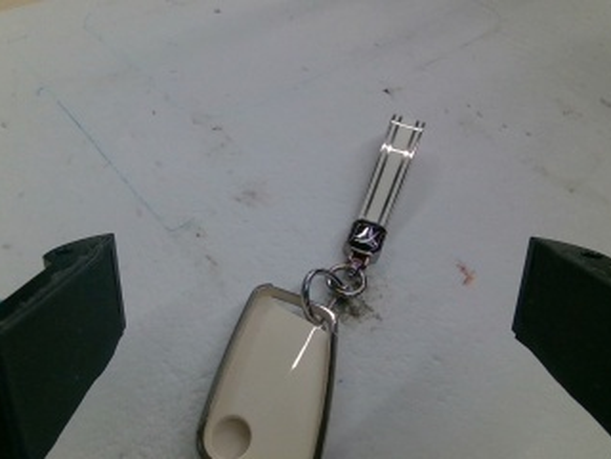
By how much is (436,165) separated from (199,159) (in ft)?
0.424

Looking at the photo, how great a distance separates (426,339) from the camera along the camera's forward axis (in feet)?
0.556

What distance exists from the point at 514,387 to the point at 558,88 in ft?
0.733

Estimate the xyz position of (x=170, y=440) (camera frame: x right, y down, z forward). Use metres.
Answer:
(-0.046, 0.071, 0.136)

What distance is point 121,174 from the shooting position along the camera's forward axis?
206mm

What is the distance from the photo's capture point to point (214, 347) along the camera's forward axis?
158 millimetres

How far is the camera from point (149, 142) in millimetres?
223

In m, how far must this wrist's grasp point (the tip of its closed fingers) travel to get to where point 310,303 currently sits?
0.053

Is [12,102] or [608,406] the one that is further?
[12,102]

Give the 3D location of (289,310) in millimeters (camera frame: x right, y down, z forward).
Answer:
(-6, 31, 157)

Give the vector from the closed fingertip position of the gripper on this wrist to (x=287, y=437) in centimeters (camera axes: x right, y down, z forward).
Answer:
(-0.8, 6.0, 1.8)

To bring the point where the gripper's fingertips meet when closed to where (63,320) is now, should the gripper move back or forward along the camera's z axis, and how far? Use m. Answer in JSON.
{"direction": "back", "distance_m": 0.046}

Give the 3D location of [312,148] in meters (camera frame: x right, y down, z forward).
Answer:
(0.003, -0.045, 0.232)

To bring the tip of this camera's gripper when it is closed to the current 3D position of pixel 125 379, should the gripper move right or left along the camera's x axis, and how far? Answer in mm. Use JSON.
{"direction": "left", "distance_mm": 68}

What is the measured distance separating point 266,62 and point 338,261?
16.5cm

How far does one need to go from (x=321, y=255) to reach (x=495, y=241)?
0.085 m

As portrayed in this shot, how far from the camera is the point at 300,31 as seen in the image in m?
0.312

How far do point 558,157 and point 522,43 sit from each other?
13.2 centimetres

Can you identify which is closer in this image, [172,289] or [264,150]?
[172,289]

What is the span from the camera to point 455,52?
310mm

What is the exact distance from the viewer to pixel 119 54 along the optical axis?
273 millimetres

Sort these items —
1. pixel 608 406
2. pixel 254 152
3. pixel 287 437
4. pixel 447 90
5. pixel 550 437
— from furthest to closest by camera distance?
pixel 447 90
pixel 254 152
pixel 550 437
pixel 287 437
pixel 608 406

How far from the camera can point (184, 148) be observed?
223 millimetres

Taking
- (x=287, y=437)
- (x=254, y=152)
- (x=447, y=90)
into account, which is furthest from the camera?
(x=447, y=90)

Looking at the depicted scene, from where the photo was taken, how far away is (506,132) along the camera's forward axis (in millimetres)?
257

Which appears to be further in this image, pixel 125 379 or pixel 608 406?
pixel 125 379

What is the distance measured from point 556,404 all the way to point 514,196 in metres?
0.106
